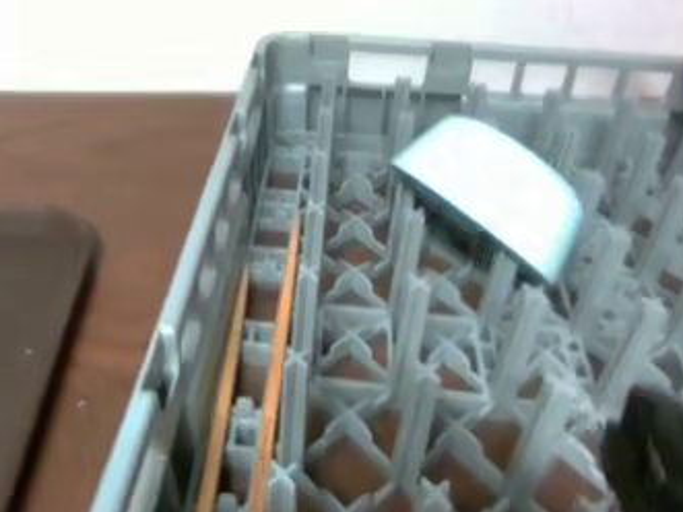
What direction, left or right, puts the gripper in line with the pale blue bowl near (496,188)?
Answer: Right.
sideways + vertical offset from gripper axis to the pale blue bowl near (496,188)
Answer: Right 11.4 cm; down 6.5 cm.
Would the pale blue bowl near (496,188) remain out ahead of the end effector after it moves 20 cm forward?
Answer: Yep.
